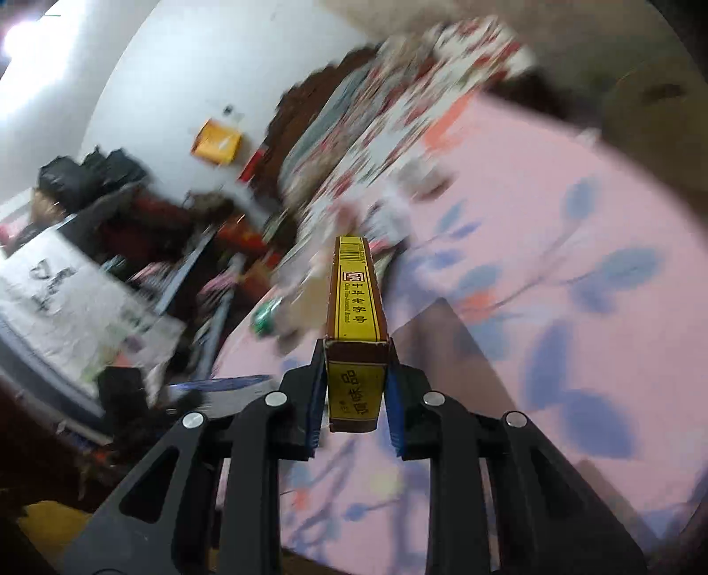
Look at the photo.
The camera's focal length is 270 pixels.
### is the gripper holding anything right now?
a small yellow and brown box

### Based on this photo, what's the distance between the spot at (x=329, y=105) and the yellow box at (x=354, y=310)?
approximately 2.26 m

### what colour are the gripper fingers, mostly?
black

### Along the optical axis, what's the offset from the spot at (x=370, y=345) to the spot at (x=329, y=105)?
approximately 1.75 m

### How far away from the viewer does the yellow box at (x=354, y=310) sit?
approximately 0.11 m

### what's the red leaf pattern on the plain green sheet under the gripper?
The sheet isn't green, it's pink with mostly blue leaves.

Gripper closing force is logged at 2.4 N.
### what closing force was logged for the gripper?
2.4 N

